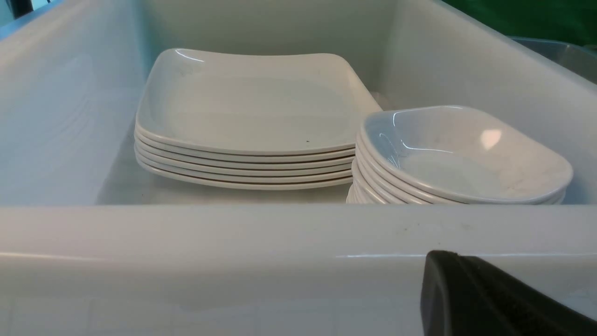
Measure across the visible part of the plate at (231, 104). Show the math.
True size ≈ 23.3 cm
Edge pixels: (141, 99), (379, 107)
Size in the image = √((379 - 141)² + (107 - 99)²) = 238 px
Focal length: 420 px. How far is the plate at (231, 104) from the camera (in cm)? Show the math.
Distance from the camera = focal length × true size / size in the image = 420 × 23.3 / 238 = 41.1 cm
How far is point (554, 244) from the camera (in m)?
0.13
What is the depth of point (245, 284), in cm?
11.8
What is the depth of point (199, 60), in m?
0.52
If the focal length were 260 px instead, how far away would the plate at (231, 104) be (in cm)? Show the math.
Distance from the camera = focal length × true size / size in the image = 260 × 23.3 / 238 = 25.5 cm
